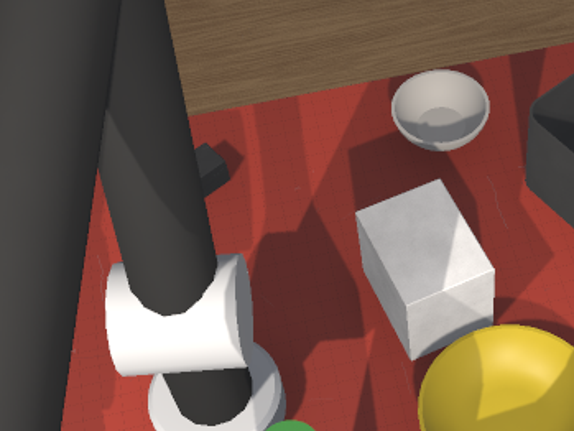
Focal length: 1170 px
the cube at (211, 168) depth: 38 inches
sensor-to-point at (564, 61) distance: 41 inches
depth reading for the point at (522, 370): 34 inches
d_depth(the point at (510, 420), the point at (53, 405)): 13 inches
